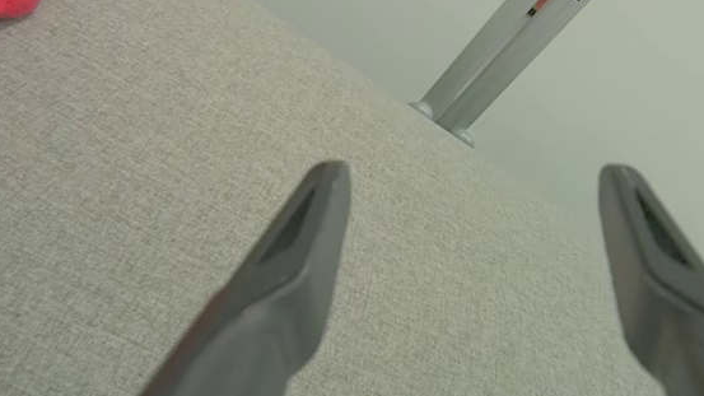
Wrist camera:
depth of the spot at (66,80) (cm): 29.2
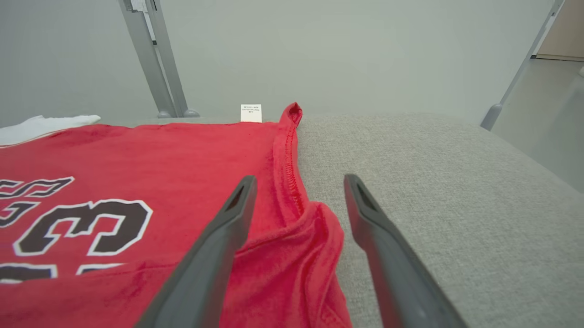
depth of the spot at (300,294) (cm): 10.5
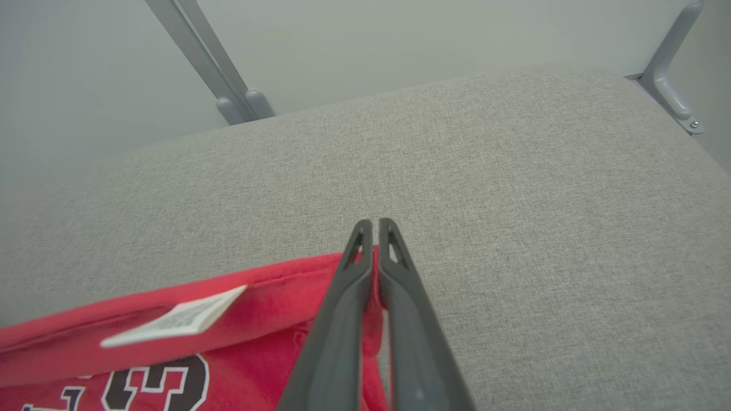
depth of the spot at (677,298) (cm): 16.9
